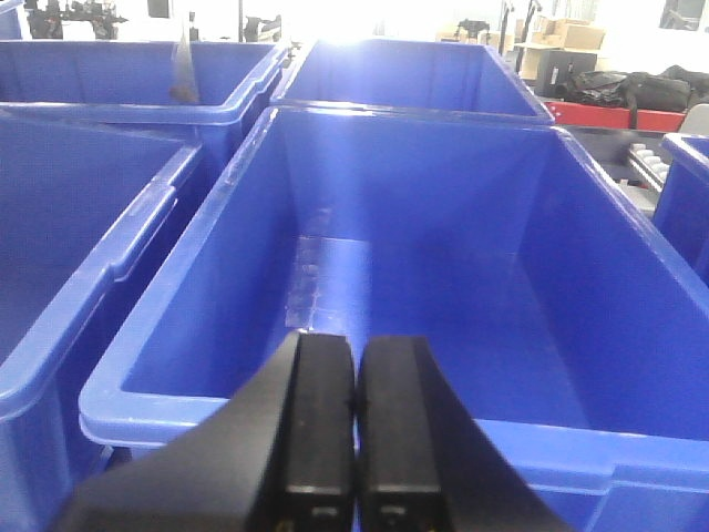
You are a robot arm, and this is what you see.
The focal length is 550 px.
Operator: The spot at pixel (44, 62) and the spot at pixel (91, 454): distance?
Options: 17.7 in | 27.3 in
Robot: 27.3 in
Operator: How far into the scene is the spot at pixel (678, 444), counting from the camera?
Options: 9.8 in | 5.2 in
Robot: 9.8 in
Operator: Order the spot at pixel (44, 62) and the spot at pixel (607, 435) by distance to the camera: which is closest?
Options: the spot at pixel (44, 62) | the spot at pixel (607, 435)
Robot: the spot at pixel (607, 435)
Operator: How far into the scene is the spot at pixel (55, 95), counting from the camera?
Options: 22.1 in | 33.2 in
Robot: 33.2 in
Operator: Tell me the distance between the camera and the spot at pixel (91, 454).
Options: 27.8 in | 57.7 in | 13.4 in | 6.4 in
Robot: 13.4 in
